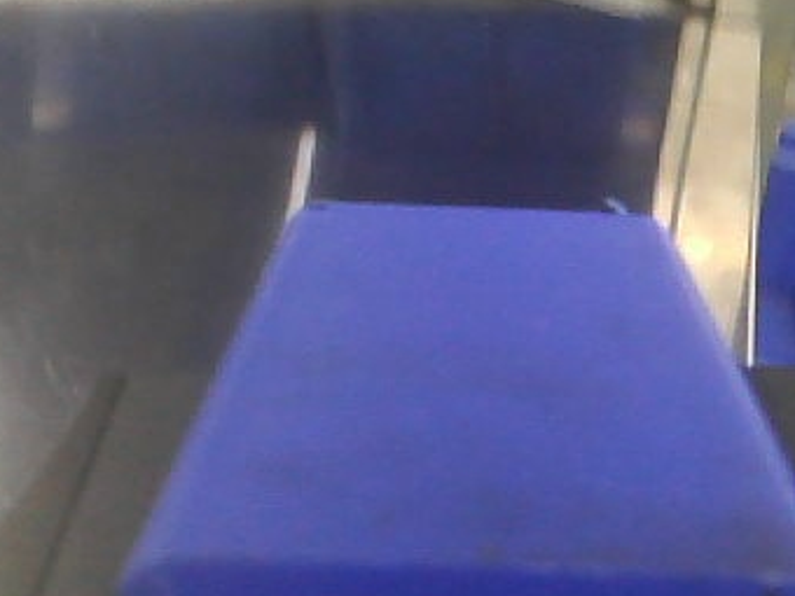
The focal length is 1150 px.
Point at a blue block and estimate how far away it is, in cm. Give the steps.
Position in the image: (482, 489)
Endpoints: (174, 469), (786, 469)
Apparent size = 786 - 174 = 612 px
Actual size ≈ 4.0 cm
Distance = focal length × actual size / apparent size = 1150 × 4.0 / 612 = 7.5 cm
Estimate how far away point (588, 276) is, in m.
0.103
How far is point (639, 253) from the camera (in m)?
0.106
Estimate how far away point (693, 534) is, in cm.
6.9
